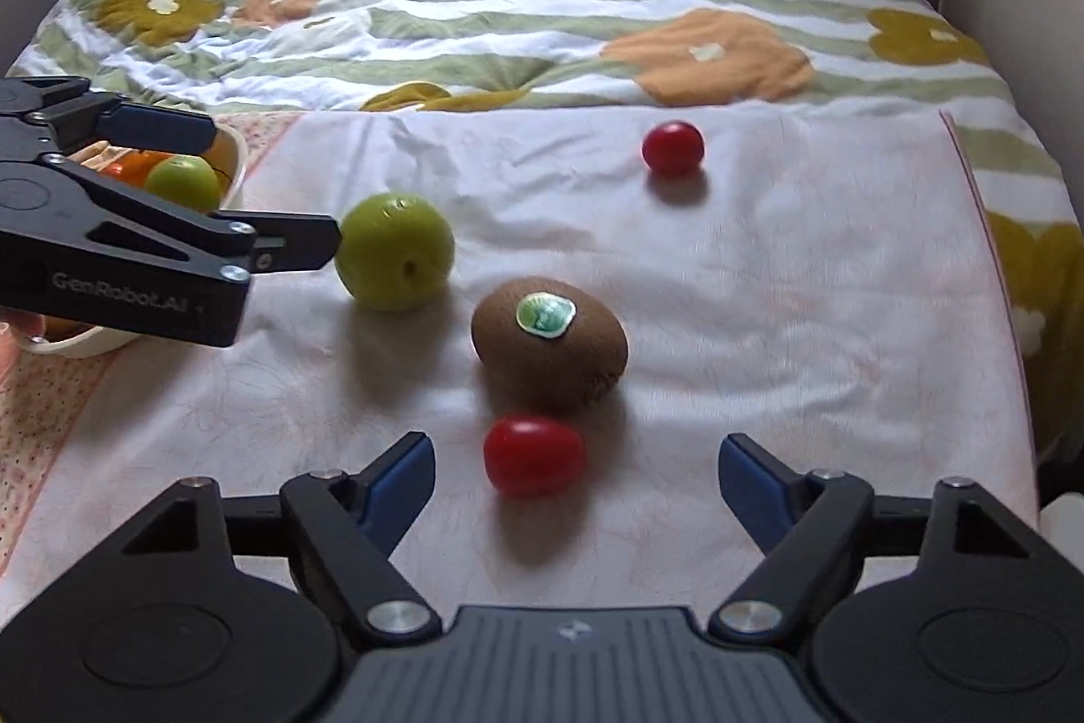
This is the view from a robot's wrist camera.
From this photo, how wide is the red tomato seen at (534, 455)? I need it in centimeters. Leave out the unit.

4

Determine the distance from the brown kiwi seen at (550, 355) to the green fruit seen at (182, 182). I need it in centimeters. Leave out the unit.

24

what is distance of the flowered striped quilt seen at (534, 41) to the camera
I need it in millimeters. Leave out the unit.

816

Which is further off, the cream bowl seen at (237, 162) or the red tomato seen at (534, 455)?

cream bowl

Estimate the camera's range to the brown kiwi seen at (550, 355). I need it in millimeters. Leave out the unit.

209

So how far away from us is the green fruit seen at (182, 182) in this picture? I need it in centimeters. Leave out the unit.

29

